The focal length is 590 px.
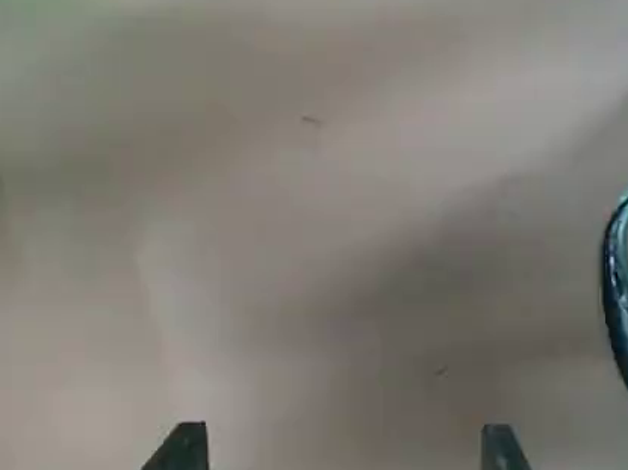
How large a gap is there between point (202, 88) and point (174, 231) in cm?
11.2

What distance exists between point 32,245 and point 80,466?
196mm

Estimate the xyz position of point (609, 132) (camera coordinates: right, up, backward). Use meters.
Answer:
(0.190, 0.067, -0.361)

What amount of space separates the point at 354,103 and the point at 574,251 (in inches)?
7.15

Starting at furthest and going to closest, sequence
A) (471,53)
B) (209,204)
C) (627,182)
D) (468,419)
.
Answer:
(209,204), (468,419), (471,53), (627,182)

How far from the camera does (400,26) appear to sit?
15.72 inches

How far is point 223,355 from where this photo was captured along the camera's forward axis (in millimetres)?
470

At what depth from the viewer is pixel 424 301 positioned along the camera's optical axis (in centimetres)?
41.2

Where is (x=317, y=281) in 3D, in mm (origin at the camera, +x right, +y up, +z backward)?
(3, -35, -438)

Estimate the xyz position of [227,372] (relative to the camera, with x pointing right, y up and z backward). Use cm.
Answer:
(-6.7, -10.9, -47.0)

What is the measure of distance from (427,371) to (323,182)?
0.156m

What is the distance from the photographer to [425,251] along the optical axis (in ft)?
1.340

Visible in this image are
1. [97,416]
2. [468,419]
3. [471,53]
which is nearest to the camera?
[471,53]

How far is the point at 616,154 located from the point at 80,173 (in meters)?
0.404

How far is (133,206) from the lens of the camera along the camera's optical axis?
1.583 feet

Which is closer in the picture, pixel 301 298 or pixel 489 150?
pixel 489 150

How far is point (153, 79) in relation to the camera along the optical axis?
1.527 feet

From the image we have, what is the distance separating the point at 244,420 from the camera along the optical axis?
1.542 ft

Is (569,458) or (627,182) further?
(569,458)

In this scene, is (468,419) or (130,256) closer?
(468,419)

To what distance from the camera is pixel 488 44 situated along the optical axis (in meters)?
0.381

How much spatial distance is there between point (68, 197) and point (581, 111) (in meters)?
0.399

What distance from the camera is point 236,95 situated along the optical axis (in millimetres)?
444
